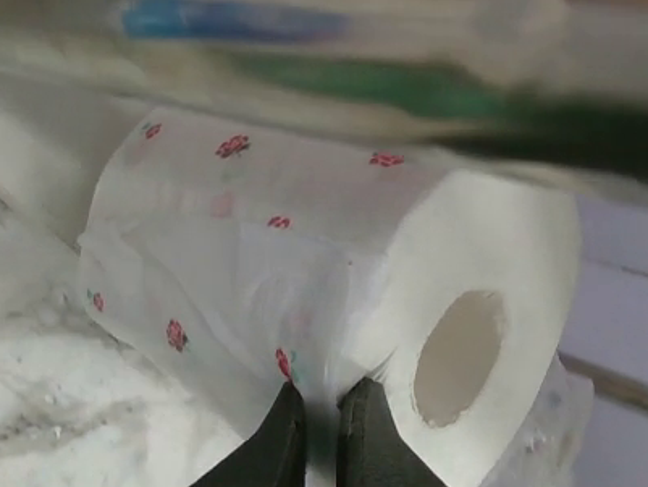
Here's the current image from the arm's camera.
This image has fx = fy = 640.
distance from camera to point (x=377, y=109) (cm): 8.0
dotted roll in view: Yes.
